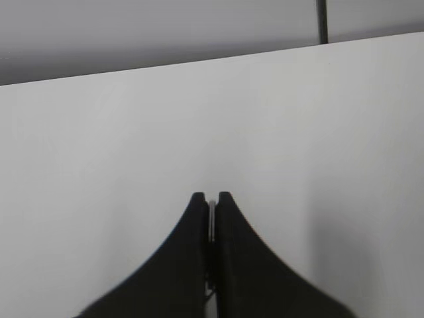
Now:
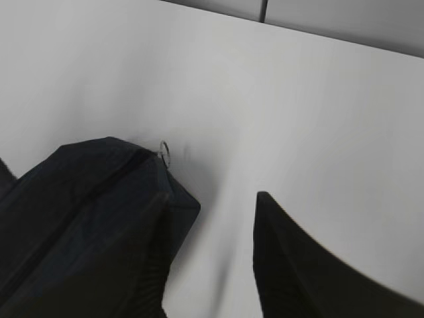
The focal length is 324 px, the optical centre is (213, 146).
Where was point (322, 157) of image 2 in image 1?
out of view
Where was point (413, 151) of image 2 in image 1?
out of view
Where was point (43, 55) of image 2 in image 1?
[52, 165]
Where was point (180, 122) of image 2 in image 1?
hidden
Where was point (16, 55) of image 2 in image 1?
[23, 174]
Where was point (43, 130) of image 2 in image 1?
[52, 267]
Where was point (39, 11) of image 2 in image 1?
[47, 115]
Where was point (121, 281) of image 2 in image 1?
on the gripper
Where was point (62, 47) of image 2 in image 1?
[73, 149]
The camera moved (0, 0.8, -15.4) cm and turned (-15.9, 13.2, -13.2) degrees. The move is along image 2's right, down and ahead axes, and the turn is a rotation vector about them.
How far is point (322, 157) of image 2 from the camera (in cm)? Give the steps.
Same point in image 1: out of view, so can't triangulate
Depth ≈ 38.1 cm
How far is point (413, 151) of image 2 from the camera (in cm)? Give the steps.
Same point in image 1: out of view, so can't triangulate
Depth ≈ 37.4 cm
